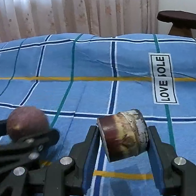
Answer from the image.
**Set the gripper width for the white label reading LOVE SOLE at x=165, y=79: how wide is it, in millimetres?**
36 millimetres

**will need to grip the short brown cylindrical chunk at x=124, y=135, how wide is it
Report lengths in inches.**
1.2 inches

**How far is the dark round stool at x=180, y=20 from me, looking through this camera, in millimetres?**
1606 millimetres

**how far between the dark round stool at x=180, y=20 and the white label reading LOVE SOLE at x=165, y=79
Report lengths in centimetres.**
166.9 centimetres

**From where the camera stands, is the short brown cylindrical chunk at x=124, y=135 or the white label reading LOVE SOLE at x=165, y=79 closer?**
the short brown cylindrical chunk

